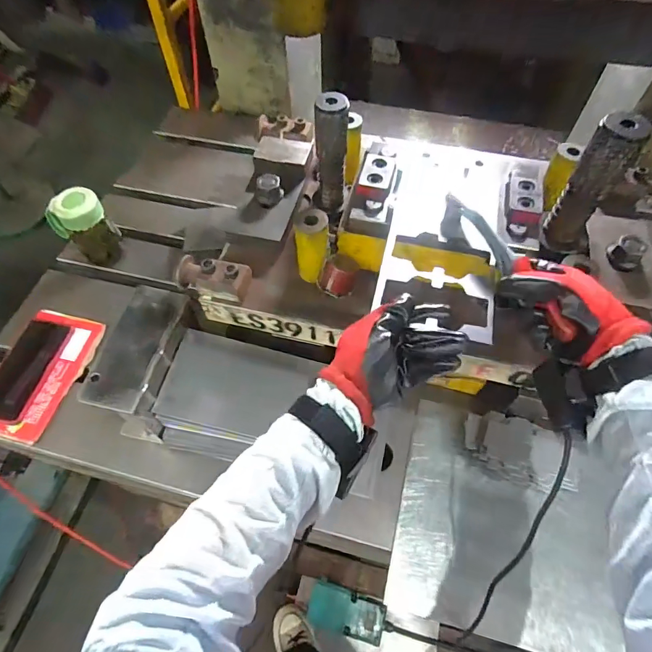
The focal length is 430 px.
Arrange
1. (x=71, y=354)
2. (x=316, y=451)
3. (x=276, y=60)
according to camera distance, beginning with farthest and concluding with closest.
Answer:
(x=276, y=60)
(x=71, y=354)
(x=316, y=451)

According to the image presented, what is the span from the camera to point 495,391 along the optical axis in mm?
603

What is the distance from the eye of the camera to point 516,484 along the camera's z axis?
54.1 centimetres

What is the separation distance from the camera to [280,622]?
114.6cm

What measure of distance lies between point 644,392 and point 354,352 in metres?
0.23

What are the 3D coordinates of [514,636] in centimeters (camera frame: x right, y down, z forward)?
(20.8, 34.5, 47.2)

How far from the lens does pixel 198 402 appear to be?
0.55 meters

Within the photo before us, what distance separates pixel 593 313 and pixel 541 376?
72 mm

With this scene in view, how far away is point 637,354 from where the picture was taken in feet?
1.14

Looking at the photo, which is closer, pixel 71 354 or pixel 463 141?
pixel 71 354

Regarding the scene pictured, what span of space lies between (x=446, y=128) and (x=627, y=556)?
1.29 meters

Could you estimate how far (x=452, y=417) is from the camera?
598 millimetres

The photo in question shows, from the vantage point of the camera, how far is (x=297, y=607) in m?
1.17

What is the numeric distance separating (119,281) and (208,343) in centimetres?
32.6

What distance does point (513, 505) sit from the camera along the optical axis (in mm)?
535

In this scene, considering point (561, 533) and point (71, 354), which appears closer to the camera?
point (561, 533)

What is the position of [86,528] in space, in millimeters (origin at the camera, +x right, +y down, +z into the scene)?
(-830, 702, 1474)

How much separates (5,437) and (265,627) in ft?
3.19

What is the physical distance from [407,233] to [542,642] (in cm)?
48.1

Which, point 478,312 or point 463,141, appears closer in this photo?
point 478,312

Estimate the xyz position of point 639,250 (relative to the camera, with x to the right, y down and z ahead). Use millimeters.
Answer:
(394, -94, 535)

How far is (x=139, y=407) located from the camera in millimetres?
498

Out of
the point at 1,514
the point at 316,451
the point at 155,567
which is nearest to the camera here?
the point at 155,567
